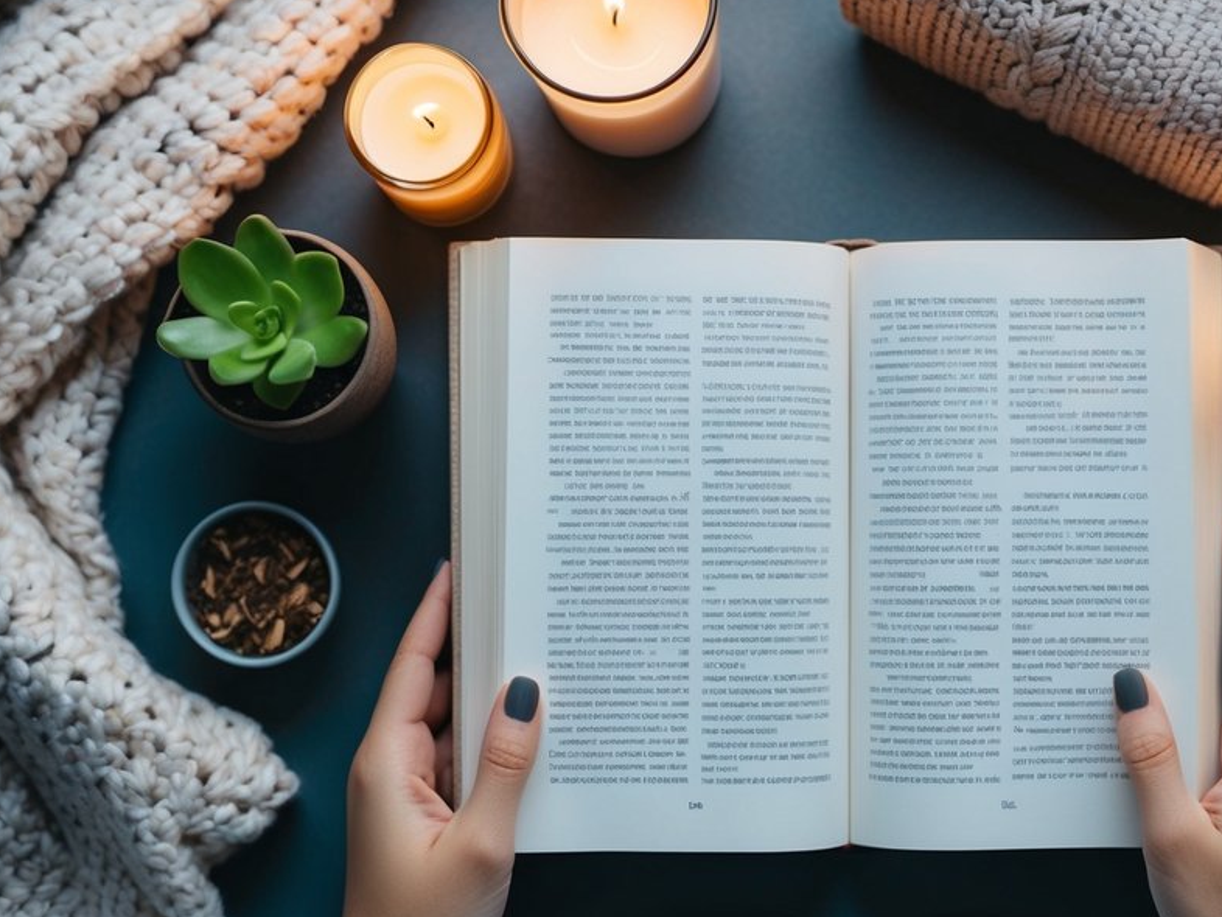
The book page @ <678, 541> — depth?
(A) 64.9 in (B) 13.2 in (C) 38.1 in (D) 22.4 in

(D) 22.4 in

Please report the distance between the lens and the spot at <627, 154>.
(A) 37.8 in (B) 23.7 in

(B) 23.7 in

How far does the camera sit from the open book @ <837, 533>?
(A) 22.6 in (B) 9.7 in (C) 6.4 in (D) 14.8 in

(A) 22.6 in

